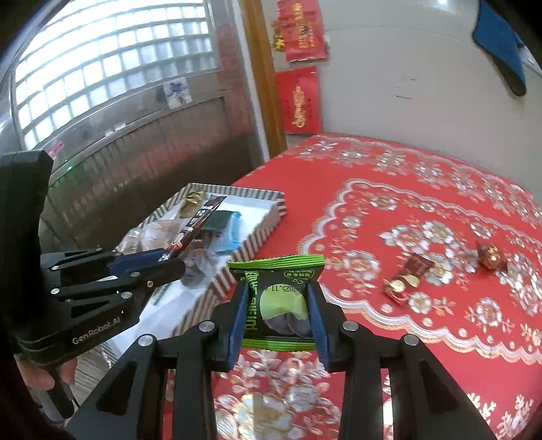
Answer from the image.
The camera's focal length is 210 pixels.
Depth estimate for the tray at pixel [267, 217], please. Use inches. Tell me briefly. About 11.1 inches from the camera.
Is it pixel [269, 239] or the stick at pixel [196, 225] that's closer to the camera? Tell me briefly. Closer: the stick at pixel [196, 225]
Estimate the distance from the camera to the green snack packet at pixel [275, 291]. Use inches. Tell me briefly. Estimated at 4.3 inches.
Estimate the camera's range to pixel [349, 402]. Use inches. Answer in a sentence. It's 1.6 inches away.
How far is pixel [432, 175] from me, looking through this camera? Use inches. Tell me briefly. Looks like 14.4 inches.
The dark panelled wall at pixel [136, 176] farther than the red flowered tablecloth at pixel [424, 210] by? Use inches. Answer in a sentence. My estimate is 5.8 inches.
